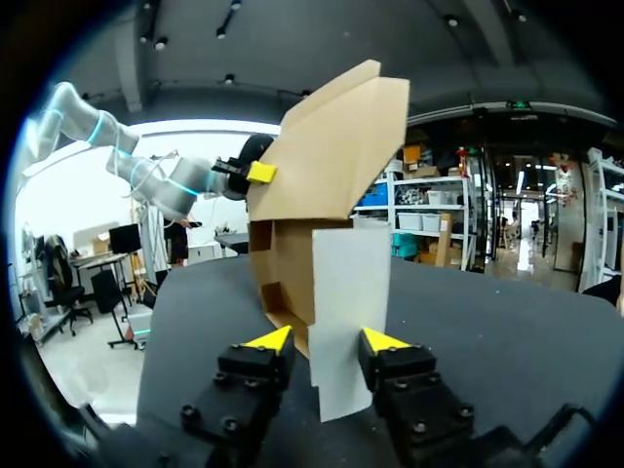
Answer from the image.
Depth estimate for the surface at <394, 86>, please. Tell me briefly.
Roughly 0.10 m.
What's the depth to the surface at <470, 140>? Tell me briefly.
Estimated at 2.29 m.
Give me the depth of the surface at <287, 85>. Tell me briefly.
The camera is 2.62 m from the surface at <287, 85>.
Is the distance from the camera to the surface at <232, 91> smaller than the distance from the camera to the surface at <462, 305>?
no
